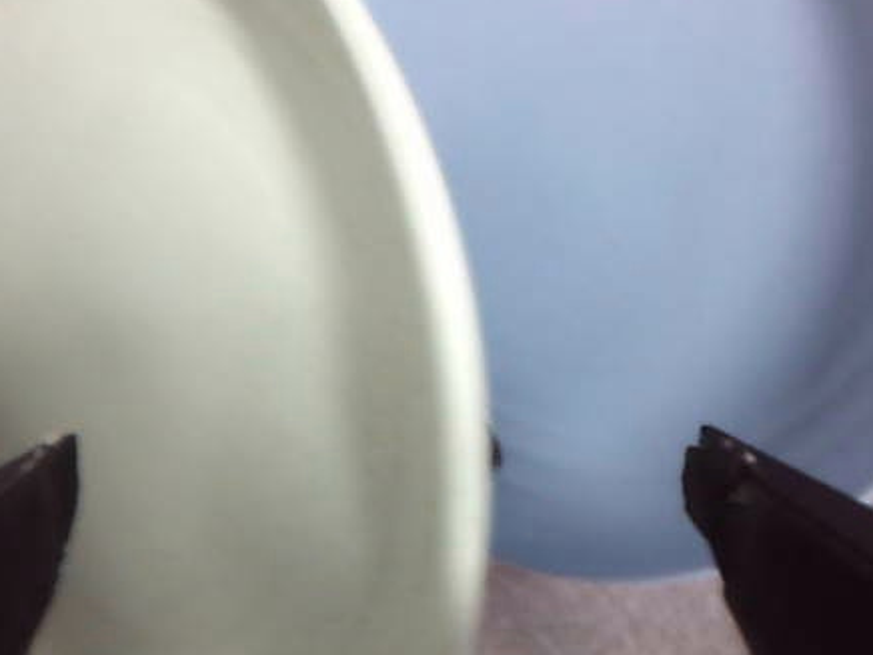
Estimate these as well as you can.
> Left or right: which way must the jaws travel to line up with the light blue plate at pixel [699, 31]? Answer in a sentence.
Aligning the TCP with the light blue plate requires a shift to the right.
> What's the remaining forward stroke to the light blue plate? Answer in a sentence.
The remaining forward travel before the fingers are even with the light blue plate is 9.6 cm.
